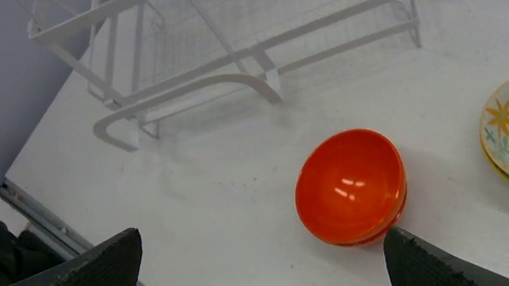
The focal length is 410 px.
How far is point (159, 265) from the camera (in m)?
0.533
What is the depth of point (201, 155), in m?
0.570
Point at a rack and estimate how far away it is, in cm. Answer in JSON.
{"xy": [218, 7], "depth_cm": 66.8}
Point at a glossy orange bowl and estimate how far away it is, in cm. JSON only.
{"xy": [352, 180], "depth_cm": 41.5}
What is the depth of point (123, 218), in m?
0.588
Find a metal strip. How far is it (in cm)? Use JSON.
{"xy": [47, 227], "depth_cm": 64.3}
